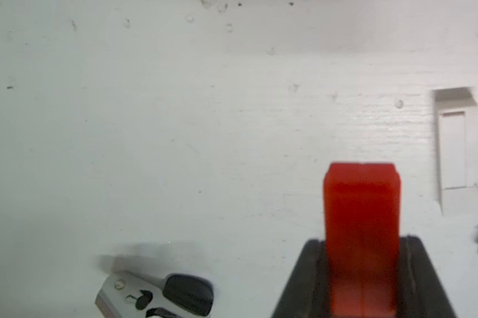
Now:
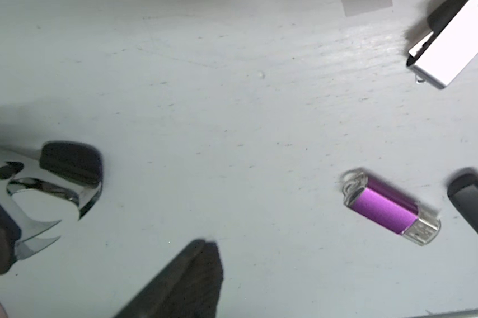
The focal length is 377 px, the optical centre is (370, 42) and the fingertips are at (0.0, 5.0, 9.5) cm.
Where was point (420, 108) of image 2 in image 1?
out of view
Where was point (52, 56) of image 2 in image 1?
[202, 213]
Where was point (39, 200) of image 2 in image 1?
out of view
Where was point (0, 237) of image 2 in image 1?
out of view
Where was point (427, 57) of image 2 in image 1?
out of view
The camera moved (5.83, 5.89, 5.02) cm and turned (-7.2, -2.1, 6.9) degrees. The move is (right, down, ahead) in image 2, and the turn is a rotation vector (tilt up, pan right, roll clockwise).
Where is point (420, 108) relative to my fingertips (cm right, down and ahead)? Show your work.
Same point in image 1: out of view, so can't triangulate
Depth by eye ≈ 16.3 cm
Right of the camera ≈ 2.2 cm
Down from the camera ≈ 2.7 cm
Offset = (right, down, depth) - fingertips = (2.2, 2.7, 16.3) - (0.0, 5.0, 9.5) = (2.2, -2.3, 6.8) cm
Between the fingers? no
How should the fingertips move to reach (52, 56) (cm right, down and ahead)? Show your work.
Same point in image 1: (202, 213)
Lens distortion: small
With the camera's turn undone = (202, 213) rotated by (7.2, 2.1, -6.9) degrees = (244, 173)
Shift in x = 244 - 52 = 192 px
Pixels from centre = 244 - 370 = -126 px
Depth = (focal length × move right - pixels from centre × move ahead) / shift = (377 × 5.83 - (-126) × 5.02) / 192 = (2197.91 - (-632.52)) / 192 = 2830.43 / 192 = 14.7 cm
Right of the camera = (x - centre x) × depth / focal length = (52 - 370) × 14.7 / 377 = -12.4 cm
Down from the camera = (y - centre y) × depth / focal length = (56 - 42) × 14.7 / 377 = 0.5 cm
Offset = (right, down, depth) - fingertips = (-12.4, 0.5, 14.7) - (0.0, 5.0, 9.5) = (-12.4, -4.5, 5.2) cm
Between the fingers? no
